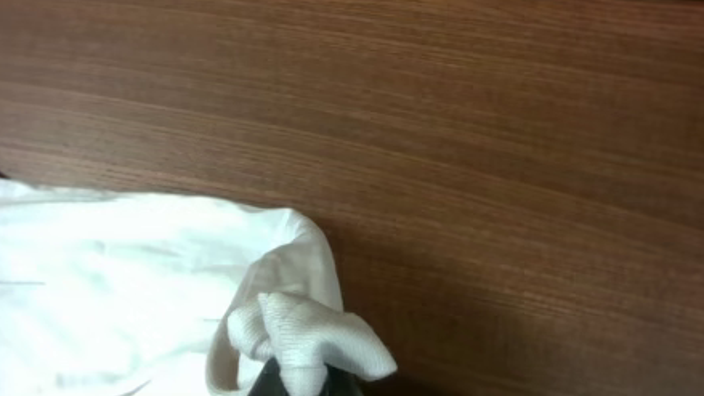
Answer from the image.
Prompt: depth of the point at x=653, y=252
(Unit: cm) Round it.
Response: 27 centimeters

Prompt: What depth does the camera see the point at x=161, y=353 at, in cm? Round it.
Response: 28 centimeters

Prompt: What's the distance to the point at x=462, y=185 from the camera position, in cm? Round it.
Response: 28 centimeters

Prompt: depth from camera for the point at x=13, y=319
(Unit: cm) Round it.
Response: 29 centimeters

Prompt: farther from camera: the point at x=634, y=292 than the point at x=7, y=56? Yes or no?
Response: No

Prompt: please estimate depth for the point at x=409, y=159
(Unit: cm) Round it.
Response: 29 centimeters

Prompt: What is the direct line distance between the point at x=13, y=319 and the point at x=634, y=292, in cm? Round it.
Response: 34 centimeters

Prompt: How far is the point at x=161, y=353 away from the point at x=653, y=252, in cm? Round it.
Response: 26 centimeters

